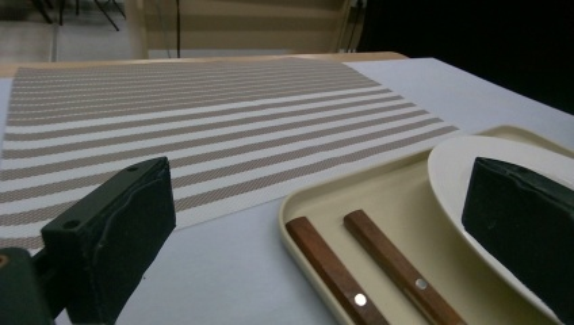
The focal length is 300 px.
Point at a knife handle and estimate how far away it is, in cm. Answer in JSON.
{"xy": [446, 312], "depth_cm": 15.7}
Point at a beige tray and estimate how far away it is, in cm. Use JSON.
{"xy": [387, 190], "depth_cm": 24.6}
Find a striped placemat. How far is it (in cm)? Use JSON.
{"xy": [261, 126], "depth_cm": 29.9}
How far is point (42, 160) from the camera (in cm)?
21.2
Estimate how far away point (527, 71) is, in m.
1.001
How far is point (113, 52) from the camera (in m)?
2.187
